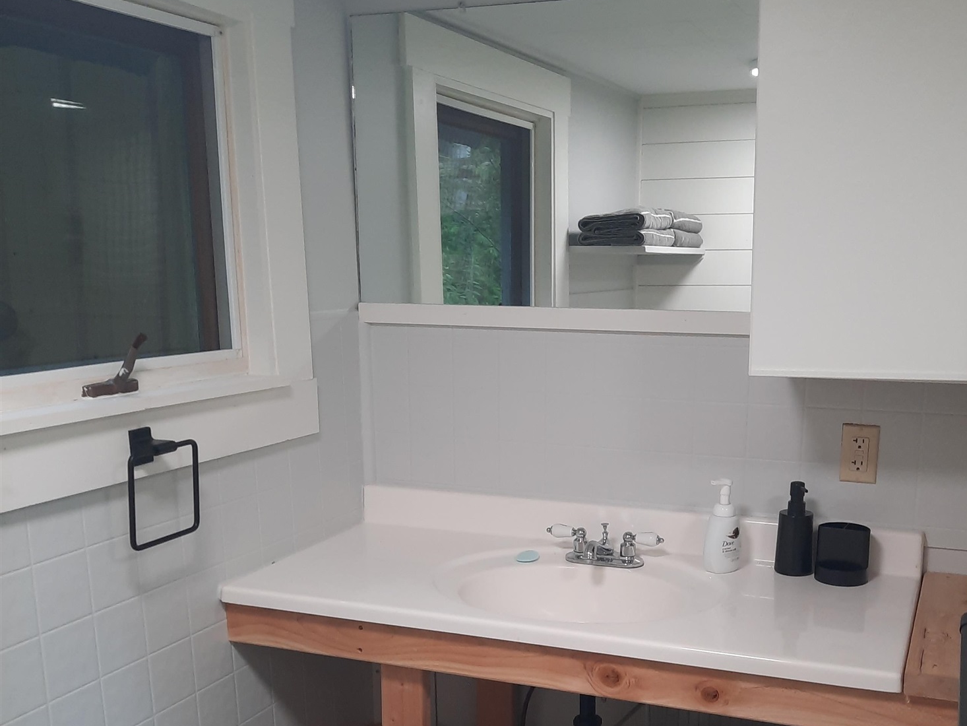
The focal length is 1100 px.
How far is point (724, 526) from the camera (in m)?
2.162
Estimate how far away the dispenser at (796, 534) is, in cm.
216.7
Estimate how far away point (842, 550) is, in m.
2.074
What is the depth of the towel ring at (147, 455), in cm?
183.7
